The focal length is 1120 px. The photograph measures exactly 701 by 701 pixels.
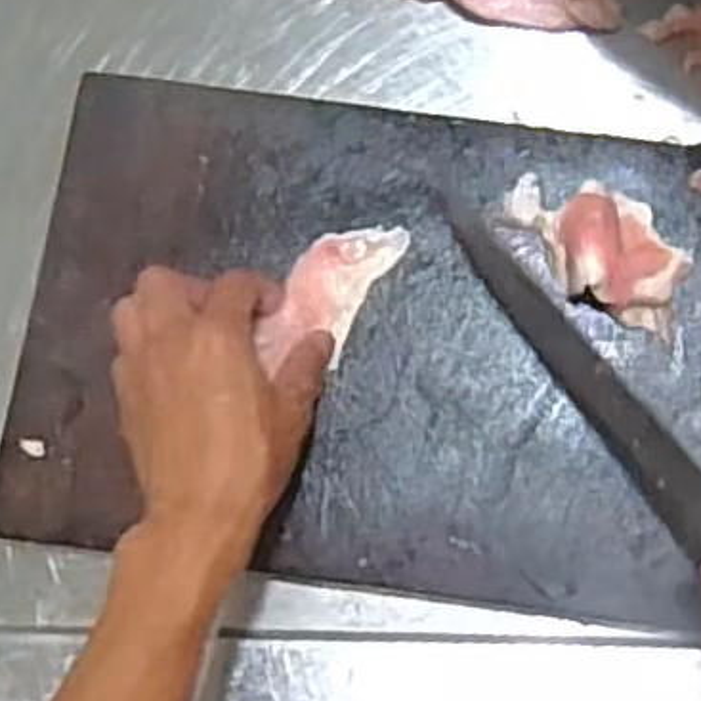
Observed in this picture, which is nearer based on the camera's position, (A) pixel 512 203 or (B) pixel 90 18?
(A) pixel 512 203

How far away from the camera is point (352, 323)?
0.595 metres

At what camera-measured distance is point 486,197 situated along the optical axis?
0.591 meters

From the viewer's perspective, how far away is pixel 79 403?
2.012 feet

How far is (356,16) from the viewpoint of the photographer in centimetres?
64.9

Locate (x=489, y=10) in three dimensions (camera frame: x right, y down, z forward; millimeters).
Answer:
(80, -194, 623)

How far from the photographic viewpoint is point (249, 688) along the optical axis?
0.590 m

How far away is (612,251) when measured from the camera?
560 mm

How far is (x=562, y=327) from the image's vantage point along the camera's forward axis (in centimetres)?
53.6

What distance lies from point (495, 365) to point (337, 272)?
0.322 ft

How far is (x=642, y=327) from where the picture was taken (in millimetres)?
571

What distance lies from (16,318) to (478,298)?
0.860 feet

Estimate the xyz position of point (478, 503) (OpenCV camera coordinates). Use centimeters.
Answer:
(6.6, 7.8, 57.3)

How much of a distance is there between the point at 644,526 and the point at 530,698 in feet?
1.019

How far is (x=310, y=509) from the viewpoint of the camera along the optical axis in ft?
1.919

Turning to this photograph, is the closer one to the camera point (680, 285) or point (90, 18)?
point (680, 285)

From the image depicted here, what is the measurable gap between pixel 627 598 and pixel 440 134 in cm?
26.3

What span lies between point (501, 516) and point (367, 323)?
122 millimetres

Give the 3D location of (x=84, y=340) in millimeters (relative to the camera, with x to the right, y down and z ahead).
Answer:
(-139, -6, 619)

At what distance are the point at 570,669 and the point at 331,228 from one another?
40.7 centimetres
